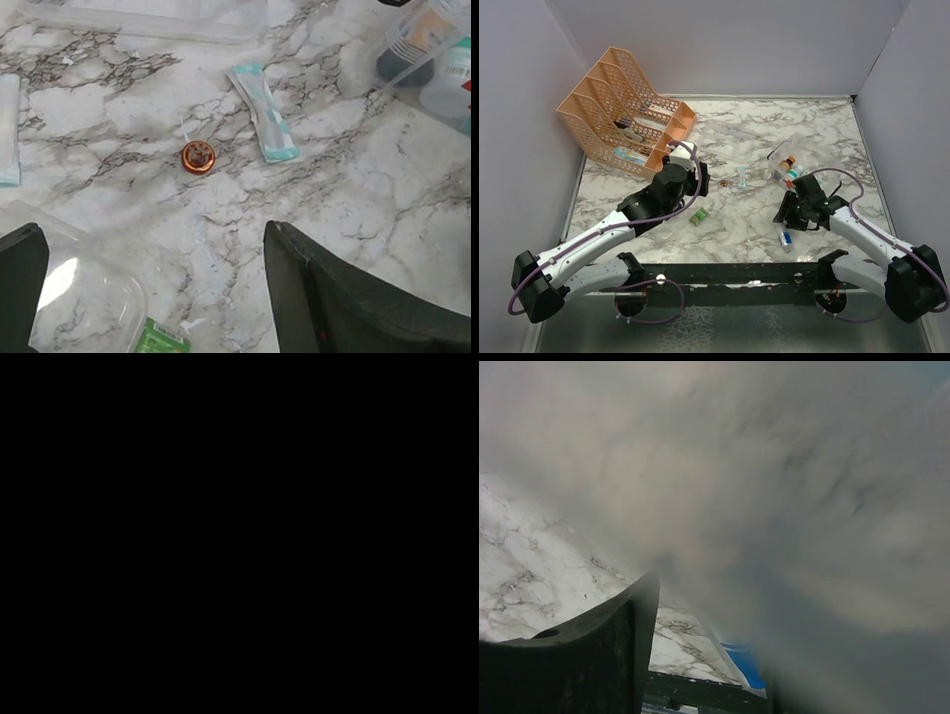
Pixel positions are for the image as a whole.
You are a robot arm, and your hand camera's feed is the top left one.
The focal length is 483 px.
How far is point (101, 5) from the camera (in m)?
0.404
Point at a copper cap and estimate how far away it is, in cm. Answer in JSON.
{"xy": [198, 156], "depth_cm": 36.8}
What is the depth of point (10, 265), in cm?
11.7
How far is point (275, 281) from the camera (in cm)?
13.5
